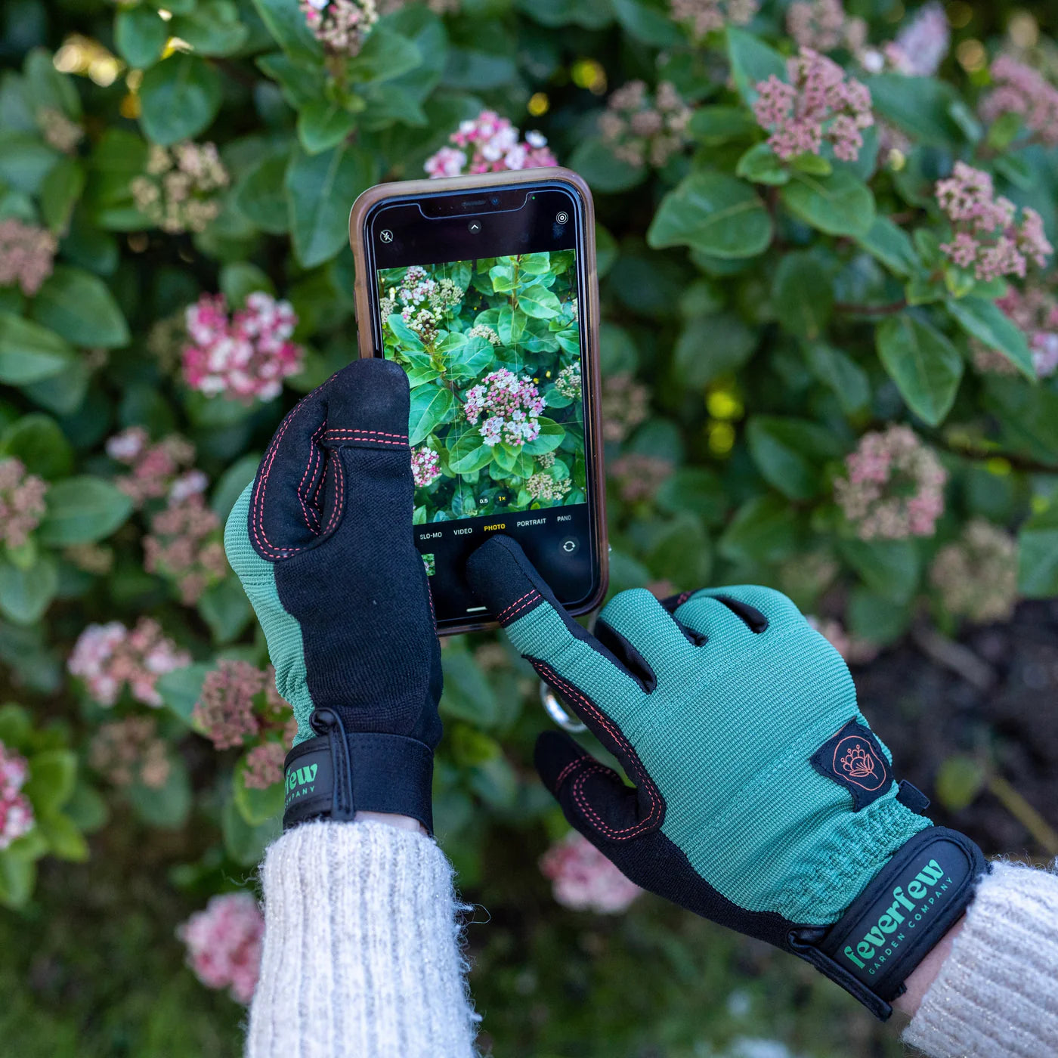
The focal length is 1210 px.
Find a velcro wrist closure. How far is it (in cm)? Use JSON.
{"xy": [897, 917], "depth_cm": 40.6}
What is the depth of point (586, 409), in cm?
45.6
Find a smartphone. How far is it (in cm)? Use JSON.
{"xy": [492, 372], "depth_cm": 44.7}
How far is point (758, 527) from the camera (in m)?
0.586
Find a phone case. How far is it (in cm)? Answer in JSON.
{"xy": [590, 296], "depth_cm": 44.1}
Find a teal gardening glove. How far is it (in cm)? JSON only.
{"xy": [738, 774], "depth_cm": 42.1}
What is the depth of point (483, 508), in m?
0.460
